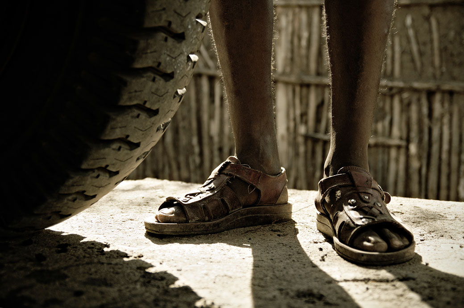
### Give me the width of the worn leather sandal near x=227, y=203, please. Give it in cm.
11.2

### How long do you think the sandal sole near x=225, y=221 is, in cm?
25.8

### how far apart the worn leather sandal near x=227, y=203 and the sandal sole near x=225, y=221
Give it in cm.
3.1

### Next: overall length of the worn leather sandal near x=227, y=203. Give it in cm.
25.7

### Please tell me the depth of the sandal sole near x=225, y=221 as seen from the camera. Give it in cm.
109.6

